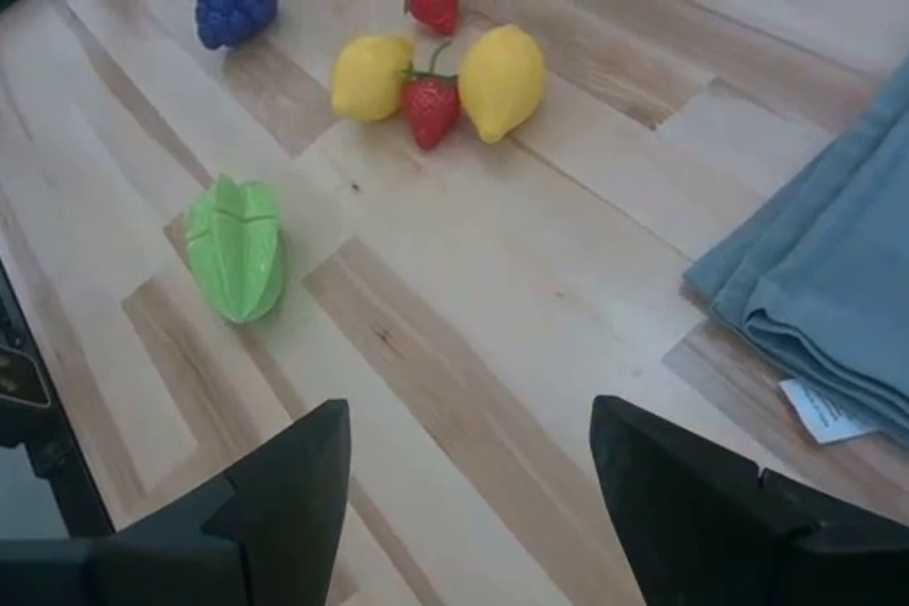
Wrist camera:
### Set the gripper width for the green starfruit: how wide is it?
5.0 cm

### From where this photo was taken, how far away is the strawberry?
29.4 cm

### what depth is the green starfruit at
27.8 cm

